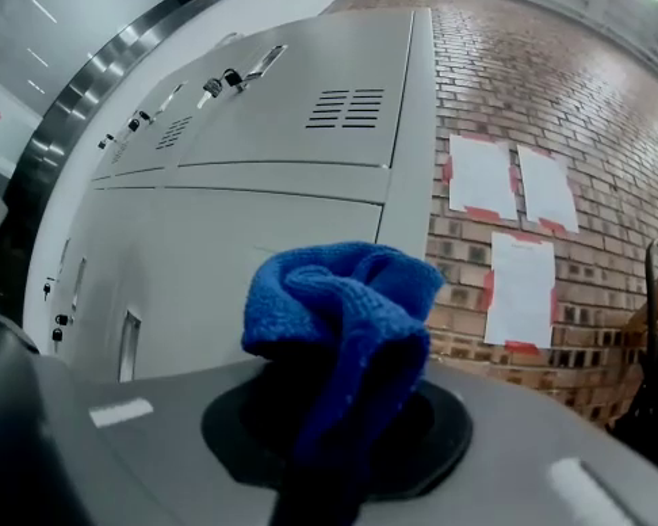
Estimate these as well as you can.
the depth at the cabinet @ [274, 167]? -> The distance from the camera to the cabinet @ [274, 167] is 16.1 cm.
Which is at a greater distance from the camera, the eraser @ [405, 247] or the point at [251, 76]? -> This image doesn't seem to have an eraser in it.
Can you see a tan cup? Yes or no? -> no
